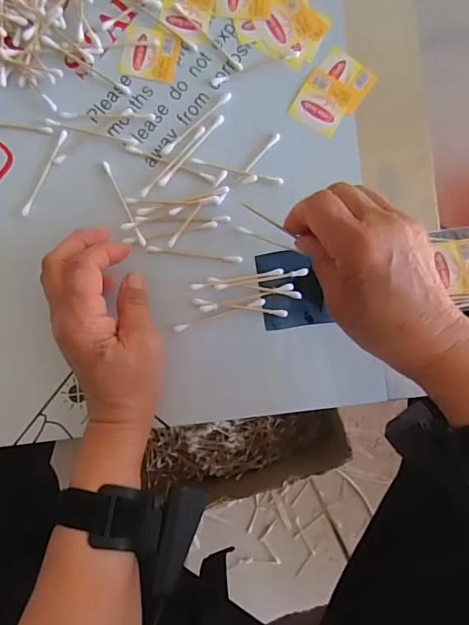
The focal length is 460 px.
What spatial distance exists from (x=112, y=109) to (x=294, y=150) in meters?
0.15

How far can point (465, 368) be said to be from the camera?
0.25m

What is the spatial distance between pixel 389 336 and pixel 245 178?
0.17 meters

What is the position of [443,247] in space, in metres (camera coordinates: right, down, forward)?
(0.159, -0.049, 0.350)

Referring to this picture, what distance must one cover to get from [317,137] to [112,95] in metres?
0.16

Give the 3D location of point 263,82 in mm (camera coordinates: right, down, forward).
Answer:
(23, -180, 360)

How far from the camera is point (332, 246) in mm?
258

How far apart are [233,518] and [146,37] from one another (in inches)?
28.26

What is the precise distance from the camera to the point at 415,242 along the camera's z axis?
0.26 meters

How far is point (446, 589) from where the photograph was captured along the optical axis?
0.33m

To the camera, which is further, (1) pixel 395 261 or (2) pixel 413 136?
(2) pixel 413 136

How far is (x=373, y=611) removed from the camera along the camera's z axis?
1.106 ft

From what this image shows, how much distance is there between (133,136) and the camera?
35.7 centimetres

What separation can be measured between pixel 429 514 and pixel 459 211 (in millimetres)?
576

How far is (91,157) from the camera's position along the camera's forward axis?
0.35 meters

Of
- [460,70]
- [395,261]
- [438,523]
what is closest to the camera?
[395,261]

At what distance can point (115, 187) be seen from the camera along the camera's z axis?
0.35 meters

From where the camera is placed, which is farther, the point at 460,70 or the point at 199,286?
the point at 460,70

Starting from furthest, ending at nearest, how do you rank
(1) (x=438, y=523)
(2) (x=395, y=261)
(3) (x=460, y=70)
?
(3) (x=460, y=70), (1) (x=438, y=523), (2) (x=395, y=261)

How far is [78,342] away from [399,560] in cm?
28.2

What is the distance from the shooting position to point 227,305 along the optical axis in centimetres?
35.4

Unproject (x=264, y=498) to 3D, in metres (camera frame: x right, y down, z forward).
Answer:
(0.052, 0.322, 0.794)
